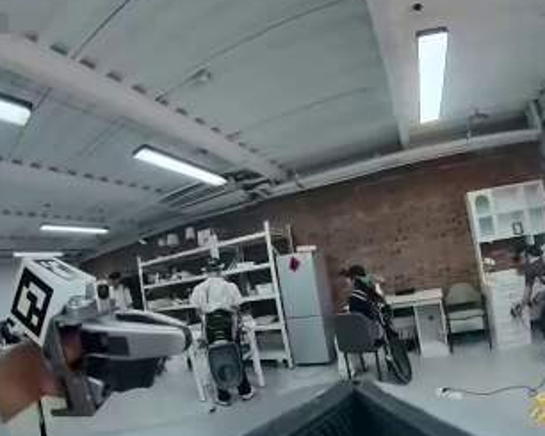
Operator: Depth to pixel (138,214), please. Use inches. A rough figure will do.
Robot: About 208 in
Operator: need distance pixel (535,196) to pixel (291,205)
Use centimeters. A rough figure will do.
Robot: About 354 cm
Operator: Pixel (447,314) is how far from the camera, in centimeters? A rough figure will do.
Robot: About 269 cm
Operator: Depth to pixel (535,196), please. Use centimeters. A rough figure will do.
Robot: About 230 cm
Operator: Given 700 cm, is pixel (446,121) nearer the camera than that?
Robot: Yep
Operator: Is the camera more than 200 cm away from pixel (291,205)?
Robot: Yep
